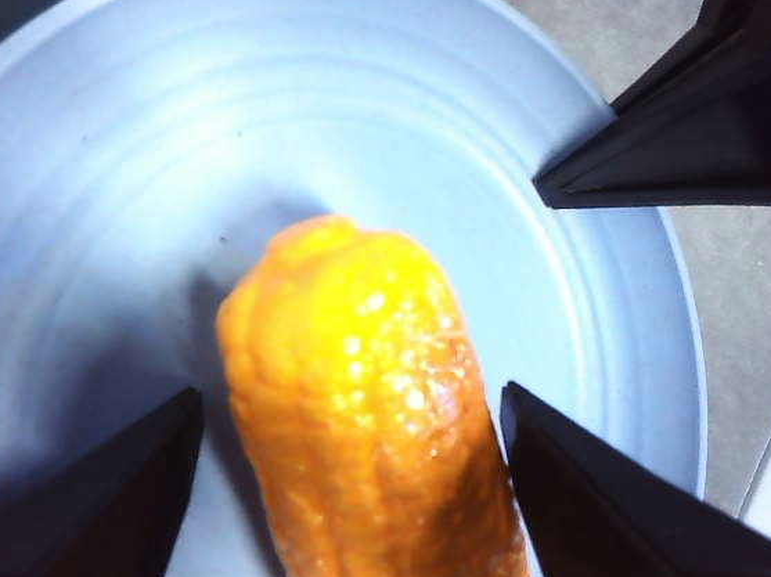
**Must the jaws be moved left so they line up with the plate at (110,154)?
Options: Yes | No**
Yes

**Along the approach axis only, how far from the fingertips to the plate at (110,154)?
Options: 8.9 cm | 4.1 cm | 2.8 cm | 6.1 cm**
2.8 cm

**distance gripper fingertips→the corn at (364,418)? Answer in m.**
0.024 m

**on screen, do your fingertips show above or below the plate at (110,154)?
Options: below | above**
below

